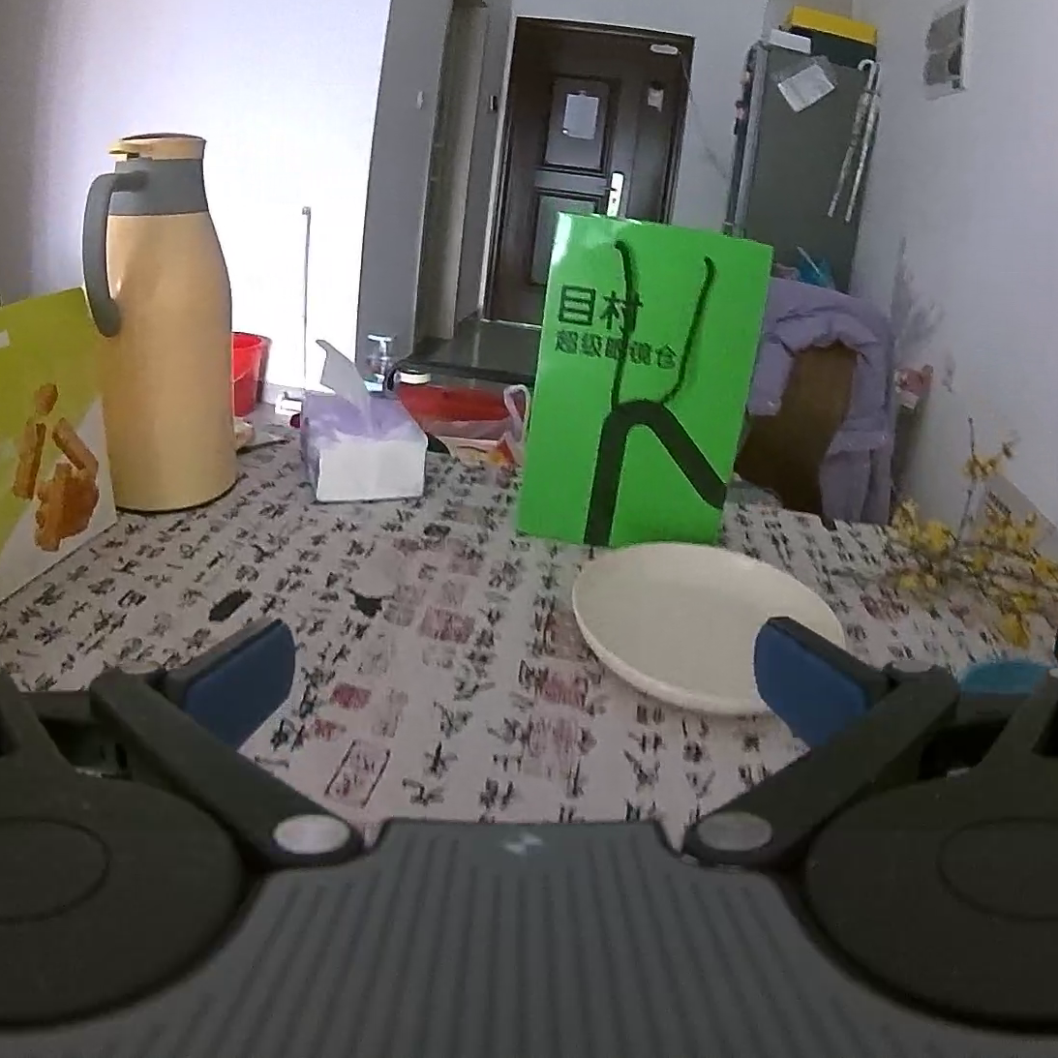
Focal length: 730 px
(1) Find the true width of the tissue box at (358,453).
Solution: 119 mm
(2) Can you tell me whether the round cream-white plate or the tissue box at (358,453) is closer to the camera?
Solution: The round cream-white plate
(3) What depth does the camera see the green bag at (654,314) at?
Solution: 586 mm
